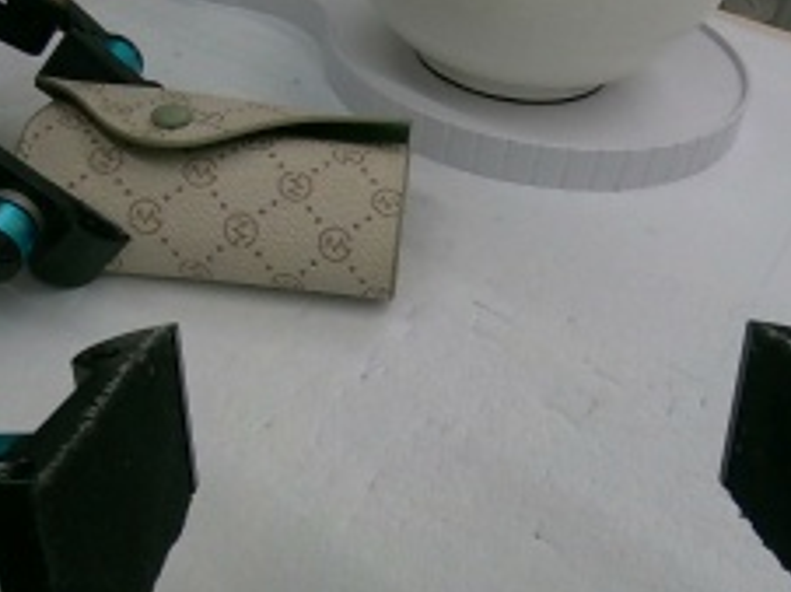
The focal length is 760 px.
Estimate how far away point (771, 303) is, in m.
0.22
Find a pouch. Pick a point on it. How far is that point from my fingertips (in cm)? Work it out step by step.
Where the fingertips would meet: at (458, 457), depth ≈ 11.2 cm
Pouch: at (236, 166), depth ≈ 19.9 cm
Ahead = object depth - fingertip depth = 19.9 - 11.2 = 8.7 cm
Right of the fingertips ≈ -5.1 cm
Down from the fingertips ≈ -7.1 cm
Total distance = √(ahead² + right² + down²) = √(8.7² + (-5.1)² + (-7.1)²) = 12.3 cm
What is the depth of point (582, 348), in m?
0.20
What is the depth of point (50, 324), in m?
0.19
